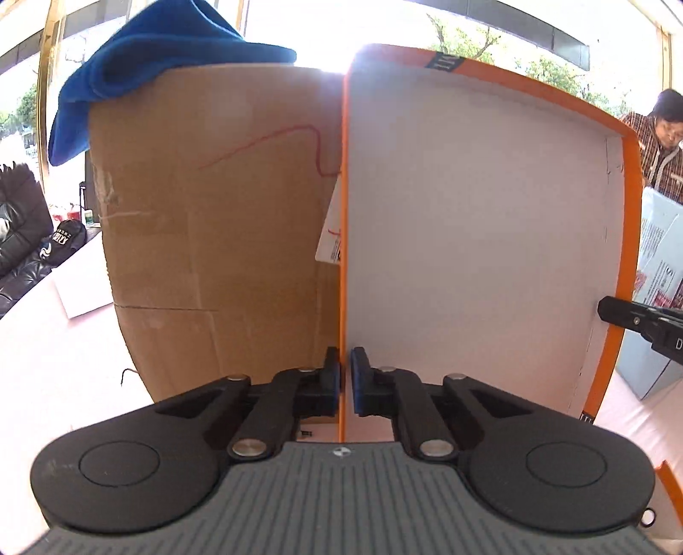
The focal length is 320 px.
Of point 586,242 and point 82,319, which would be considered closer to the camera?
point 586,242

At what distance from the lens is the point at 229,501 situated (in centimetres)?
4.4

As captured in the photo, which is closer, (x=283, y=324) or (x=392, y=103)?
(x=392, y=103)

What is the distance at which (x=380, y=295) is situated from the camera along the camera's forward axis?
0.156 m

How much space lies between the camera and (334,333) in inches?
8.08

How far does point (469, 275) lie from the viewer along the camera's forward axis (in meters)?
0.160

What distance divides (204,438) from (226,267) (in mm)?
122

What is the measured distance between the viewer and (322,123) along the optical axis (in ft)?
0.465

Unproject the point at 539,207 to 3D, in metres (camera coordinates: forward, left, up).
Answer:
(0.157, -0.113, 0.041)

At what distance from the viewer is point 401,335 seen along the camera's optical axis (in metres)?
0.159

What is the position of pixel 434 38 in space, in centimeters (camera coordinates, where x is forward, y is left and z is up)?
(268.4, -100.6, 266.1)

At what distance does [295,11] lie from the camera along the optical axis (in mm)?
2425

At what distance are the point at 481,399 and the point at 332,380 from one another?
0.163 ft

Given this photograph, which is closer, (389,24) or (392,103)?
(392,103)

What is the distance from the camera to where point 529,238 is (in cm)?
16.0

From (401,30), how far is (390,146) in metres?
3.667

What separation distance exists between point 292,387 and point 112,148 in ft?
0.506
